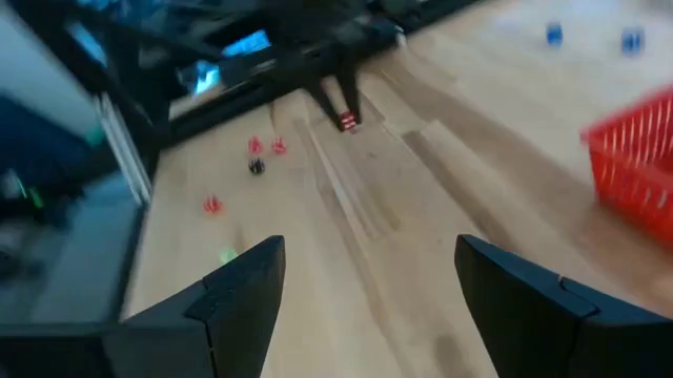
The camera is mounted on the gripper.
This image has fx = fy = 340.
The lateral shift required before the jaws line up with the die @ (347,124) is 0.007 m left.
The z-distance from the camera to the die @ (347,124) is 0.324 m.
